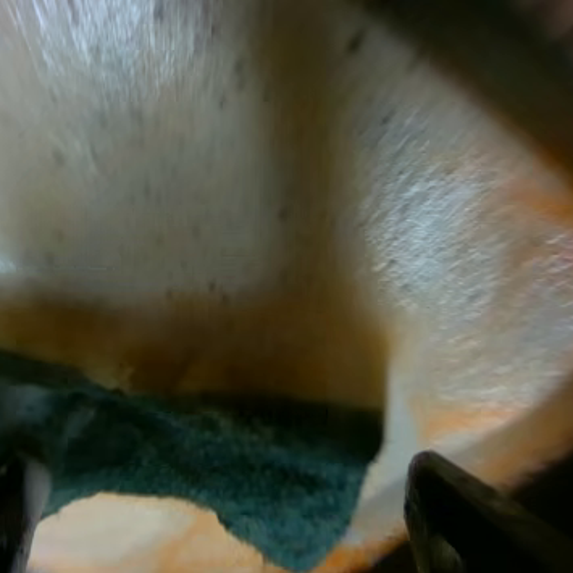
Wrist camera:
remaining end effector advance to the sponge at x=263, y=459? 0.2 inches
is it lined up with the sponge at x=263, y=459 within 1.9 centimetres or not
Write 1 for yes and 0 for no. 1
